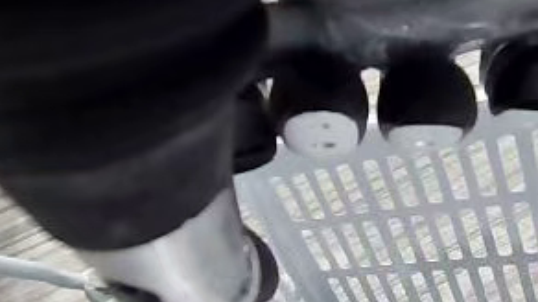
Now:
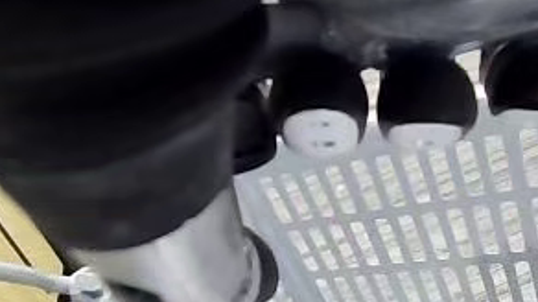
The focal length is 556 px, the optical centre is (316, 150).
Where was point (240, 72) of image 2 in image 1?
on the gripper
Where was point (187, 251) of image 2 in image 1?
on the gripper
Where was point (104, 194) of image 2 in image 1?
on the gripper
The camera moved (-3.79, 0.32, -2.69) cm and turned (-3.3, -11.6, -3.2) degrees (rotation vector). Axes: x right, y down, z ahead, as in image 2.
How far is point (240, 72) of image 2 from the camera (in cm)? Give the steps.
In image 1: it moves with the camera, so can't triangulate
Depth ~ 6.6 cm
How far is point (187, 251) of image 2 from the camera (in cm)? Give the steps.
In image 1: it moves with the camera, so can't triangulate
Depth ~ 8.4 cm
